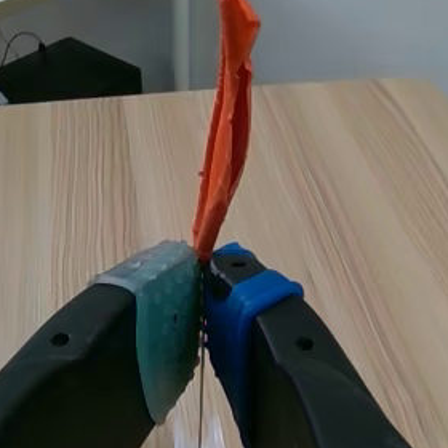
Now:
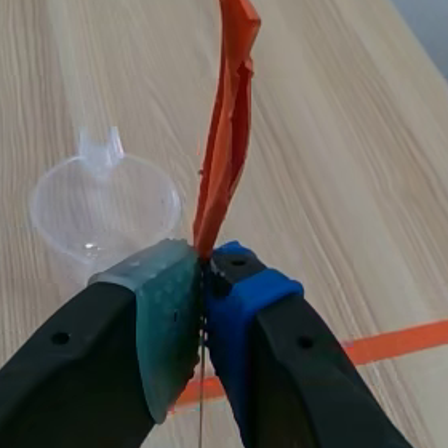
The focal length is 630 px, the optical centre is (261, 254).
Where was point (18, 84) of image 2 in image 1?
hidden
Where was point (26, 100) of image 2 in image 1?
hidden
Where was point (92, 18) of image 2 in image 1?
[187, 234]
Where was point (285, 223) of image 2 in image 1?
out of view
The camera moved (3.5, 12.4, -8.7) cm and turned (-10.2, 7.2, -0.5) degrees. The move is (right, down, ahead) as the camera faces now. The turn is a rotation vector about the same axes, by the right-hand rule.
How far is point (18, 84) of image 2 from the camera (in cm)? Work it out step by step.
In image 1: hidden, so can't triangulate
Depth ≈ 58.4 cm
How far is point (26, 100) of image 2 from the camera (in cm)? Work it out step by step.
In image 1: hidden, so can't triangulate
Depth ≈ 57.5 cm
